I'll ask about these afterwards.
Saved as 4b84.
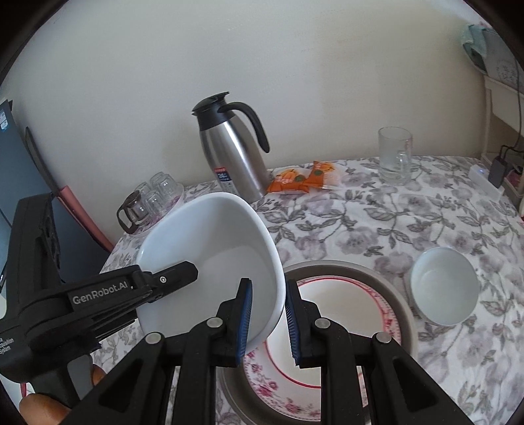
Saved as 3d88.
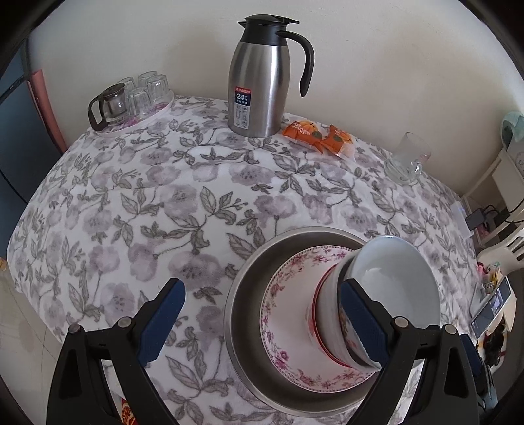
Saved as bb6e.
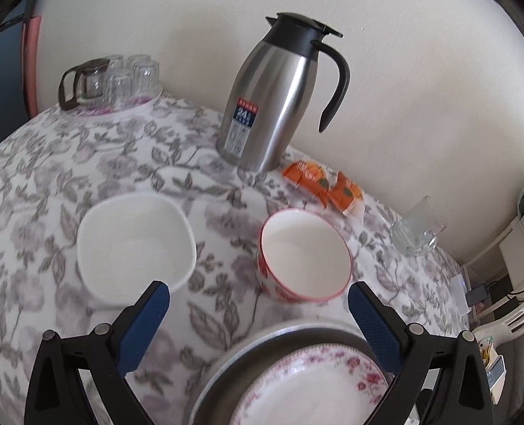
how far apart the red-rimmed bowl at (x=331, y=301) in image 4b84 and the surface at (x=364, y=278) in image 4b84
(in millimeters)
Going straight from the red-rimmed bowl at (x=331, y=301) in image 4b84 to the surface at (x=364, y=278) in image 4b84 covers 57 millimetres.
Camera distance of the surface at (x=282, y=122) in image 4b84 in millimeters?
Measured from the camera, the surface at (x=282, y=122) in image 4b84 is 520 millimetres away.
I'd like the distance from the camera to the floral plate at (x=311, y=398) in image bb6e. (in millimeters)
The range from the camera to the floral plate at (x=311, y=398) in image bb6e is 155 millimetres.
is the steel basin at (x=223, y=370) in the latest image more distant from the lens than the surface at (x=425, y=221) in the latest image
no
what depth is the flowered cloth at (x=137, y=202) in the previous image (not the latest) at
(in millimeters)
The picture puts the flowered cloth at (x=137, y=202) in the previous image (not the latest) at a depth of 300 millimetres.
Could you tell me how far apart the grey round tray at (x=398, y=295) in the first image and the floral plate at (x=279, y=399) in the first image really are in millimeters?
Measured point to point, the grey round tray at (x=398, y=295) in the first image and the floral plate at (x=279, y=399) in the first image are 179 millimetres apart.
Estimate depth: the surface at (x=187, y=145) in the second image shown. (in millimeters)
In camera coordinates, the surface at (x=187, y=145) in the second image shown has a depth of 382 millimetres.
